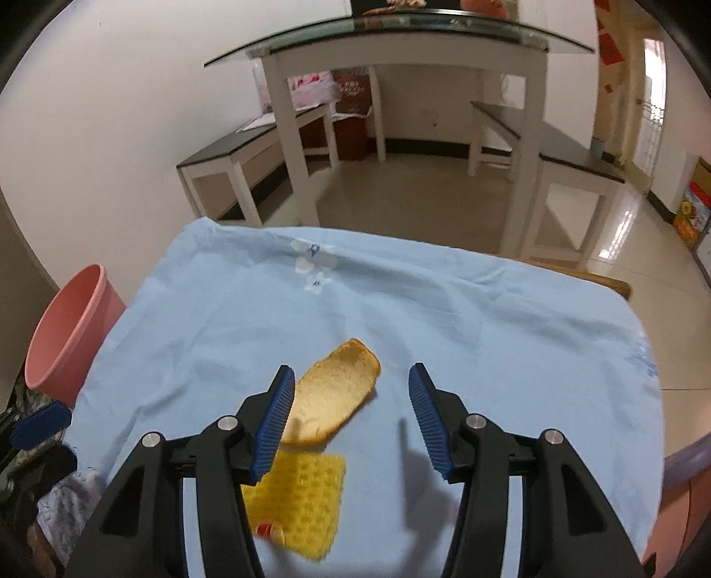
Which one is less deep in the scene, the light blue tablecloth near (467, 320) or the point near (336, 395)?
The point near (336, 395).

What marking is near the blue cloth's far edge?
white flowers

How distant is the point near (336, 395) from point (497, 238)?
43.0 in.

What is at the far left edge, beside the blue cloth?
a pink plastic bin or bucket

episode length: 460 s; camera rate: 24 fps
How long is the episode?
The episode is 460 s long.

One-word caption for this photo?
Gripper

